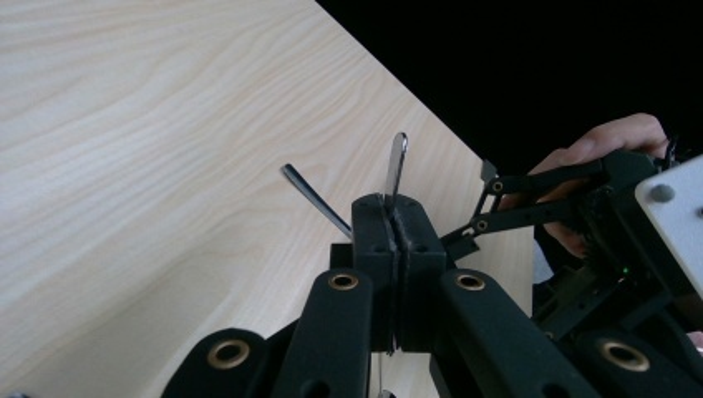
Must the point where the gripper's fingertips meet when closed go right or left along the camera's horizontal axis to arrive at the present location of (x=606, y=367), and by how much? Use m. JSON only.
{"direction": "right", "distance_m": 0.027}

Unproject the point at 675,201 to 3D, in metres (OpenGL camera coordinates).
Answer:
(0.128, -0.001, -0.142)

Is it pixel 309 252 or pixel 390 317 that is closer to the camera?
pixel 390 317

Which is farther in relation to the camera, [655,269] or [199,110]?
[199,110]

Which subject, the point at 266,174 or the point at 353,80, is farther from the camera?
the point at 353,80

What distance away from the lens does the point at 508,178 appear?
0.646 ft

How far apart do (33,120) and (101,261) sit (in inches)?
3.31

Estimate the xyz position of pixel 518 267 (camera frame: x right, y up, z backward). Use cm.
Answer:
(17.1, -7.0, -36.8)

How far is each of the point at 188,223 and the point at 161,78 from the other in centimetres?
11.0

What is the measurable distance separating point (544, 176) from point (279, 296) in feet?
0.52

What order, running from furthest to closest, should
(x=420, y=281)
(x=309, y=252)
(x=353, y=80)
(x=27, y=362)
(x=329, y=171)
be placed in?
1. (x=353, y=80)
2. (x=329, y=171)
3. (x=309, y=252)
4. (x=27, y=362)
5. (x=420, y=281)

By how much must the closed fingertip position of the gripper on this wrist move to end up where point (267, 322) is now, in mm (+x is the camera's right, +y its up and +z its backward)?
(-55, -59, -81)

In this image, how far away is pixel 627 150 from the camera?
0.19m

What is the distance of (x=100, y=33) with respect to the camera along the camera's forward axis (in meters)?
0.23

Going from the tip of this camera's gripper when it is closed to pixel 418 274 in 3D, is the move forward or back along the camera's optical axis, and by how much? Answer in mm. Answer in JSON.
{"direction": "back", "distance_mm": 34}

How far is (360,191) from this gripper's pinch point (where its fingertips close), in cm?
18.2

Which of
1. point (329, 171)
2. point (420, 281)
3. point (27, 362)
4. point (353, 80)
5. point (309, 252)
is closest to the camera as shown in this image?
point (420, 281)

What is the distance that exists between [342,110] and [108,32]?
7.33 inches

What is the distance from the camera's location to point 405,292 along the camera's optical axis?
8.1cm

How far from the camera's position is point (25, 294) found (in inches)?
5.69

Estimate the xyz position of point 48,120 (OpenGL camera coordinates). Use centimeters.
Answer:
(-15.7, 4.1, -18.5)

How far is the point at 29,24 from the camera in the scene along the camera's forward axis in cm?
20.7

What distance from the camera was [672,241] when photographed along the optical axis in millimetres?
149

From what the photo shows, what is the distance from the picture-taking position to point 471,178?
1.360ft

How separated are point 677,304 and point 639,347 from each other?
164mm

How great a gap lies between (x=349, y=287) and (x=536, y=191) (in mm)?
164

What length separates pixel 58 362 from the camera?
5.49 inches
